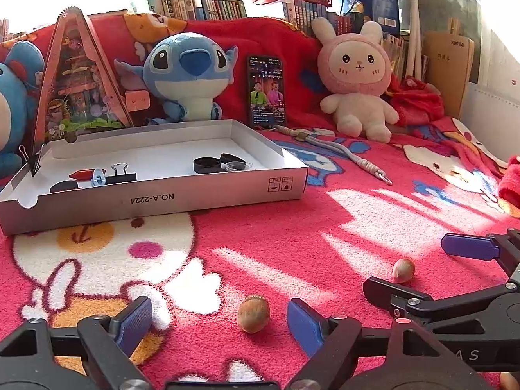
What does the nut measure across, in centimetres? -> 1.7 cm
Could you estimate how far the nut is from the camera, in centimetres? -> 14.8 cm
